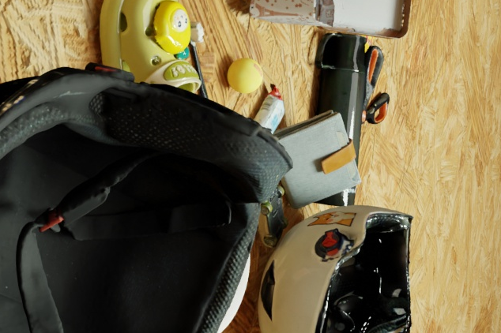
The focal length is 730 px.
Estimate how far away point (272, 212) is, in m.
0.883
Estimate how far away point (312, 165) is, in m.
0.928
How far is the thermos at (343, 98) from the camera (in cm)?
103.3
